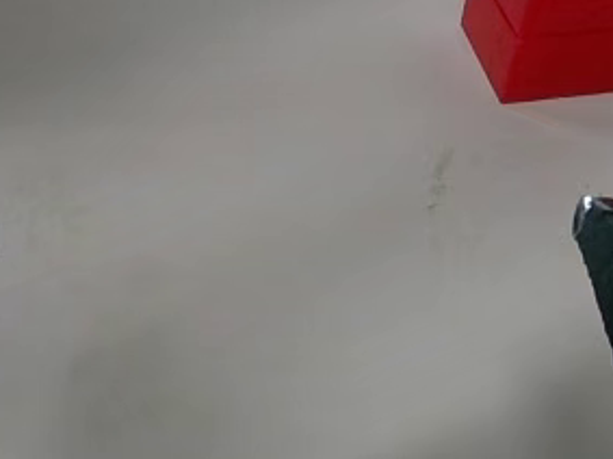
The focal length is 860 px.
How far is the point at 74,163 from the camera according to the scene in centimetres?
17.6

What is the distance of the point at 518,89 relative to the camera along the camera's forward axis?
194 mm

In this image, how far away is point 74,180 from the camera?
0.173m

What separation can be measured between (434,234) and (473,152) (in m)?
0.027

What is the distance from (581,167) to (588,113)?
0.057ft

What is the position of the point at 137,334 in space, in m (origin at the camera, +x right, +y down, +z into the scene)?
(-0.029, 0.018, 0.148)

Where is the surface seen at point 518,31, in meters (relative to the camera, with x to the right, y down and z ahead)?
(0.044, -0.042, 0.181)

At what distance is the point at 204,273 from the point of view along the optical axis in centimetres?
15.8

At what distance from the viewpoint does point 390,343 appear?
0.150m

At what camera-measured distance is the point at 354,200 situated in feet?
0.578

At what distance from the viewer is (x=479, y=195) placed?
0.593 ft

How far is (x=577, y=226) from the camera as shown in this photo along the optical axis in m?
0.109

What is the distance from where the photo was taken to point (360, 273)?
16.2 centimetres

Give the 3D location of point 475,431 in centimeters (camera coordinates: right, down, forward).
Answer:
(2.5, 3.0, 13.7)
